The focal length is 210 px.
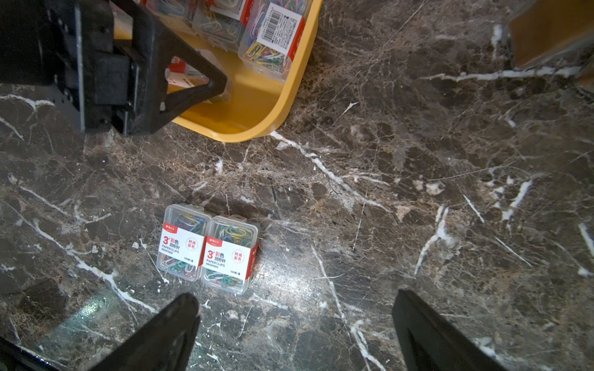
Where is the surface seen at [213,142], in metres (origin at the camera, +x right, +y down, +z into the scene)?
(-0.093, -0.043, 0.233)

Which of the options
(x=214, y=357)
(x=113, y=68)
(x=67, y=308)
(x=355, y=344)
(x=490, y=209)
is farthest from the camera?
(x=67, y=308)

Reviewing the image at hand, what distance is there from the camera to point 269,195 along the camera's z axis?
22.8cm

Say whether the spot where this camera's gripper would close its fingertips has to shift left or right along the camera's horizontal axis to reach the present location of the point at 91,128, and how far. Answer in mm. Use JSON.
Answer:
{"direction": "left", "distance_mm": 117}

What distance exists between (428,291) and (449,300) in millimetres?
22

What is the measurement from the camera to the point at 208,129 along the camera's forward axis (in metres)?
0.16

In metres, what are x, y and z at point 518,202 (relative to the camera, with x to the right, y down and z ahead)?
(0.206, 0.016, 0.191)

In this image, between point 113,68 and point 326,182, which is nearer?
point 113,68

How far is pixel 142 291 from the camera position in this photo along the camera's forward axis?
0.869 ft

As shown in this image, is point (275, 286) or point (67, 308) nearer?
point (275, 286)

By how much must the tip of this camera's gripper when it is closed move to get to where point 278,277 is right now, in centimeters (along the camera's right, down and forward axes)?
(-2.1, 4.7, 13.9)

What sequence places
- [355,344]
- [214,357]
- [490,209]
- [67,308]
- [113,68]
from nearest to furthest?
[113,68] → [490,209] → [355,344] → [214,357] → [67,308]

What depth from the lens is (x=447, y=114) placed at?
0.20m

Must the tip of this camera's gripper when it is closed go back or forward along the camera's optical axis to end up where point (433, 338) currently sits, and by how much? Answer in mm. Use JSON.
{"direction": "back", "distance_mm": 26}

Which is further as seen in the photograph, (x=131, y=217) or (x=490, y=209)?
(x=131, y=217)

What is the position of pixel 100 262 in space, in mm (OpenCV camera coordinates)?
(-256, 96, 271)

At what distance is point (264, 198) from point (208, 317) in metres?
0.16

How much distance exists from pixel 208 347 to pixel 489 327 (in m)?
0.31

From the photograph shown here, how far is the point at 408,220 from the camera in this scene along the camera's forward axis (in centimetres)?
20.7

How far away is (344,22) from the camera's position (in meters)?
0.20

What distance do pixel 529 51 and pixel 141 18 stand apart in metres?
0.28

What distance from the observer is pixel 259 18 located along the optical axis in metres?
0.19

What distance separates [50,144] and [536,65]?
53.0 cm

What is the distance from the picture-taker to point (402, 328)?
8.8cm

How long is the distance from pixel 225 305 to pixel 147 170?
6.99 inches

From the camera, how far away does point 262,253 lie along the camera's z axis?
0.23 metres

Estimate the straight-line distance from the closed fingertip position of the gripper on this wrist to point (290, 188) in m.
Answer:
0.14
